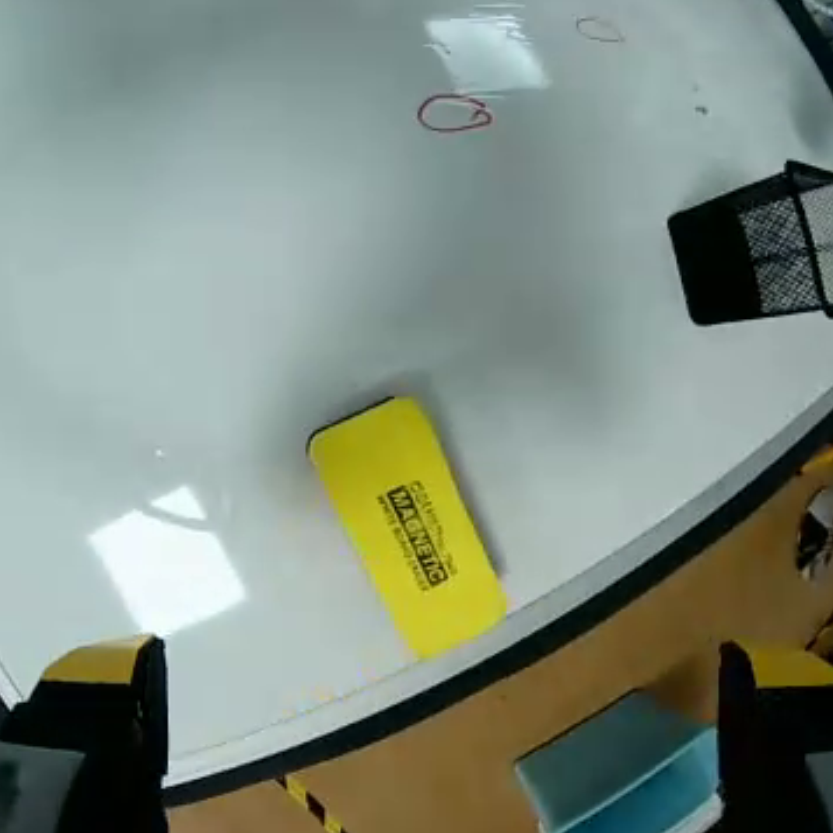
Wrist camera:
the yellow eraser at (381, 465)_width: 4.7 cm
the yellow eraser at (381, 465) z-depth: 19.0 cm
